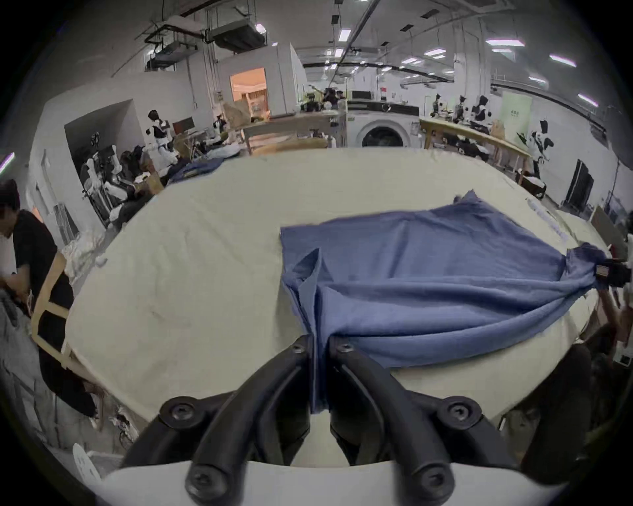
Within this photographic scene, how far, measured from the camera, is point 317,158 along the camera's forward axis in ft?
2.467

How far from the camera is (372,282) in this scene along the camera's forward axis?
22.9 centimetres

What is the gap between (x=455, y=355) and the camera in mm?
147

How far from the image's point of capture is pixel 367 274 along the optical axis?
9.51 inches

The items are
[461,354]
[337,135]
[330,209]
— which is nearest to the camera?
[461,354]

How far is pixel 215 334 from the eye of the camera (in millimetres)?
221

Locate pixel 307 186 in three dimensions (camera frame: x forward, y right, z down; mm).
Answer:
(529, -29, -198)

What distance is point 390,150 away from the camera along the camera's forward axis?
861mm

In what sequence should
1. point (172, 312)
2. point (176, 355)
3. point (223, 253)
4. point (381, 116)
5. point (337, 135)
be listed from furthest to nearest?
point (337, 135)
point (381, 116)
point (223, 253)
point (172, 312)
point (176, 355)

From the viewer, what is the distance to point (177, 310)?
0.812 feet

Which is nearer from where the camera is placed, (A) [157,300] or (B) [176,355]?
(B) [176,355]

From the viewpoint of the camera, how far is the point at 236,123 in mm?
1165

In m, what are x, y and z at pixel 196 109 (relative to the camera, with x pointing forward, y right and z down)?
(3.657, -3.521, -4.216)

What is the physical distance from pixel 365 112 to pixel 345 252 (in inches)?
52.59

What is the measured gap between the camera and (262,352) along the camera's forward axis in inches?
8.11

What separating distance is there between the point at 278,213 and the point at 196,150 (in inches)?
174.67

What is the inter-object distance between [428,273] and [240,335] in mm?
268

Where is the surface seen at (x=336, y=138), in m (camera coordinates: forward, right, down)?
(1.376, 0.160, -0.967)

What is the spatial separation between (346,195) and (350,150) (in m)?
0.556

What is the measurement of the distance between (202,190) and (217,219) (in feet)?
0.948

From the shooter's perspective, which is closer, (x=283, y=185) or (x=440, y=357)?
(x=440, y=357)

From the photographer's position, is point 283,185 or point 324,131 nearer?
point 283,185

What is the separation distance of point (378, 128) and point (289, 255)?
138.2 cm
